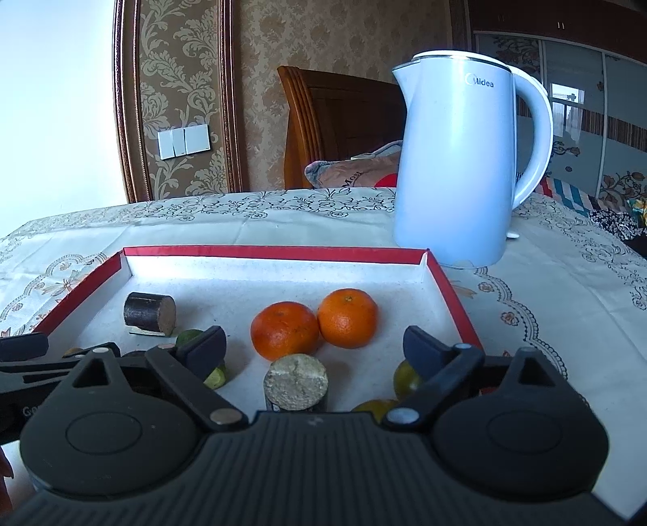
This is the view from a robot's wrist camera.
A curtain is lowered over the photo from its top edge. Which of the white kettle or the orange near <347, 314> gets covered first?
The white kettle.
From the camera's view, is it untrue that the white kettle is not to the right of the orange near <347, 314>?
Yes.
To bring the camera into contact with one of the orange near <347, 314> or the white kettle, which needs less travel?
The orange.
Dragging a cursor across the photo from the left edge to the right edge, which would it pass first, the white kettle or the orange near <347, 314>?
The orange.
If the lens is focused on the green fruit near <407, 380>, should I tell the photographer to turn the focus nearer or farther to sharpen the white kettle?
Farther.
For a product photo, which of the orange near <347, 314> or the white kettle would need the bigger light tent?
The white kettle.
